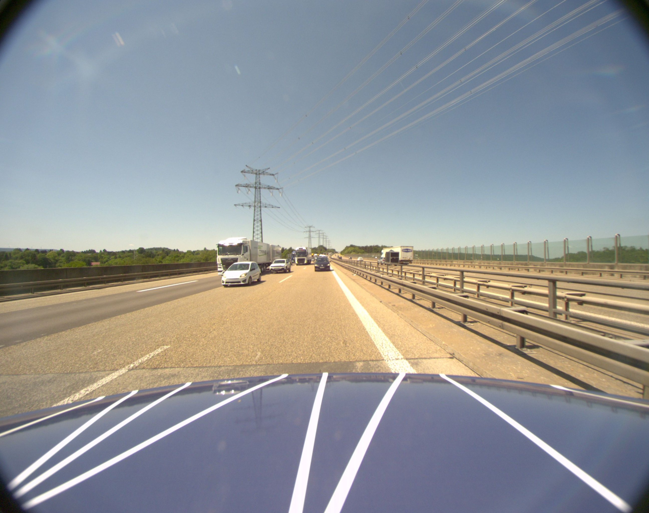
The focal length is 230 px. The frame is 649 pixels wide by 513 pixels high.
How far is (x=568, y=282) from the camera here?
15.5 m

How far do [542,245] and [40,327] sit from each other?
1475 inches

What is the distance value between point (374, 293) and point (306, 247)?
40.6 metres

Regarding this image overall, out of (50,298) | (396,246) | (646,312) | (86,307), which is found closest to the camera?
(646,312)

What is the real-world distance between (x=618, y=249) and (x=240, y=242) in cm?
3240

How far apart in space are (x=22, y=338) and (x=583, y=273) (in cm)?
3522

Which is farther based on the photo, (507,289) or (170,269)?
(170,269)

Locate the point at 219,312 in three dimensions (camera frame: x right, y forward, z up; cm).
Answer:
(-353, 759, -178)

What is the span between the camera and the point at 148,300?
33.9 ft

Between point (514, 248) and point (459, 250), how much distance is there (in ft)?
39.3

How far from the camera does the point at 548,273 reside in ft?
78.6

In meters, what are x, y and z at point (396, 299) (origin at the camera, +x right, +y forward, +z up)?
(2.54, 8.18, -1.44)

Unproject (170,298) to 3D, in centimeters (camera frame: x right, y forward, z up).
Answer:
(-731, 1071, -186)

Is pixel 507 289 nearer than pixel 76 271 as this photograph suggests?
Yes

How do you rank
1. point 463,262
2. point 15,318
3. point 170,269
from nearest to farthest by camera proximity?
point 15,318 < point 170,269 < point 463,262

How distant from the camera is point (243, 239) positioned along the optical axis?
2232cm

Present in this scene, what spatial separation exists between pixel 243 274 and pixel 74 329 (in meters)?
7.85

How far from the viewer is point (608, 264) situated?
19.6 metres

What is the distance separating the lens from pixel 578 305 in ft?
14.4

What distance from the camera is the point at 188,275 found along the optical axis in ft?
80.2

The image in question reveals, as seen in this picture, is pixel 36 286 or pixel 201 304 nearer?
pixel 201 304

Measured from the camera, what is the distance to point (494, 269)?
31195 millimetres

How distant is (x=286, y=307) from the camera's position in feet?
26.1
